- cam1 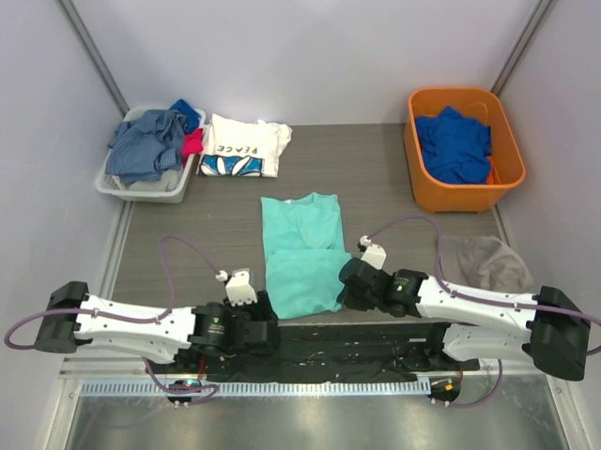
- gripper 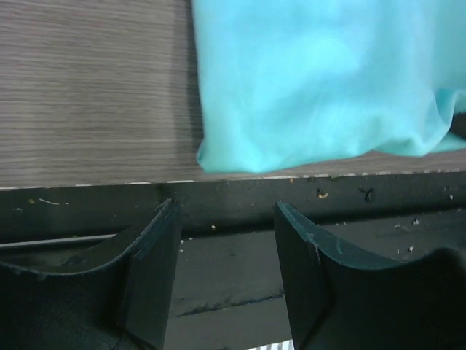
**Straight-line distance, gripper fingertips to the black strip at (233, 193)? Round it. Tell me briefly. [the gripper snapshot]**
Around 0.07 metres, I'd say.

